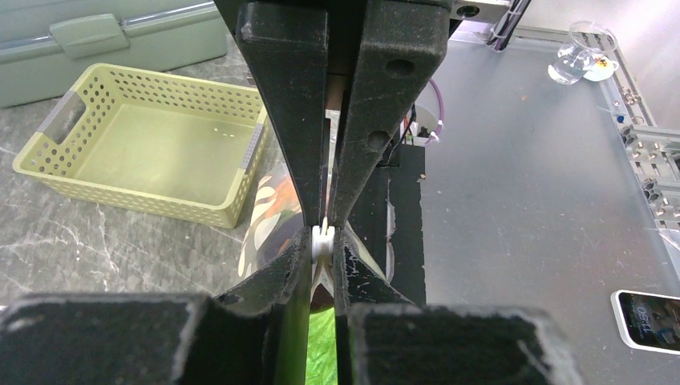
Operator: Point [620, 145] or point [163, 227]: which one is nearer the camera? Answer in JSON.
Robot: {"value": "point [163, 227]"}
Operator: Taking 30 centimetres as the threshold, is point [53, 188] beyond it from the camera? Answer in JSON.
Robot: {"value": true}
Operator: Please report the distance between the lens and point [126, 164]. I need it in centimetres. A rough figure will do. Answer in JSON.
Robot: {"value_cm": 55}
Operator: How far off is point [662, 254] from whoever took this picture? I need it in centimetres. A rough figure will do. Answer in JSON.
Robot: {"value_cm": 53}
Operator: How far is it from point [662, 254] over to point [53, 188]? I need it in centimetres. A rough figure will do. Answer in JSON.
Robot: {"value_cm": 94}
